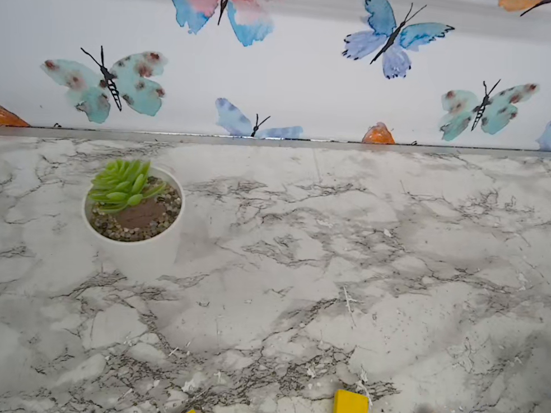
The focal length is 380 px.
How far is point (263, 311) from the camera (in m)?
0.404
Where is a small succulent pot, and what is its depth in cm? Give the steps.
Location: (134, 231)
Opposite edges: (119, 270), (146, 162)
Span in the image = √((146 - 119)² + (270 - 162)²) = 111 px
Real span ≈ 10.2 cm
Distance = focal length × real span / span in the image = 380 × 10.2 / 111 = 34.9 cm
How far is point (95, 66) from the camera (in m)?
0.474
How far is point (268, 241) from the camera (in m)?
0.455
